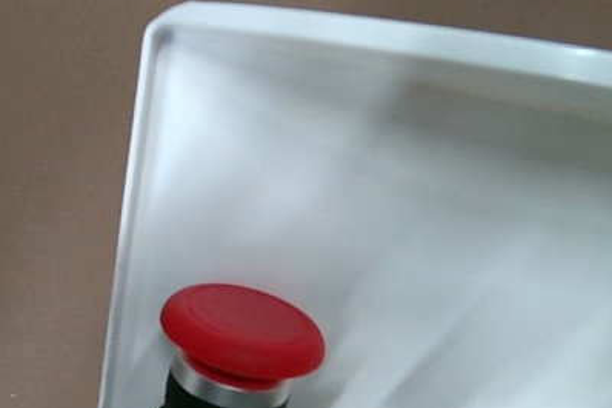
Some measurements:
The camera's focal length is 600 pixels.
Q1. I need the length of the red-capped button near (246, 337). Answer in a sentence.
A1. Physically, the red-capped button near (246, 337) is about 3.8 cm in length.

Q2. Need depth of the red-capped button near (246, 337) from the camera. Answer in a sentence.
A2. The red-capped button near (246, 337) lies at roughly 12.9 cm from the camera.

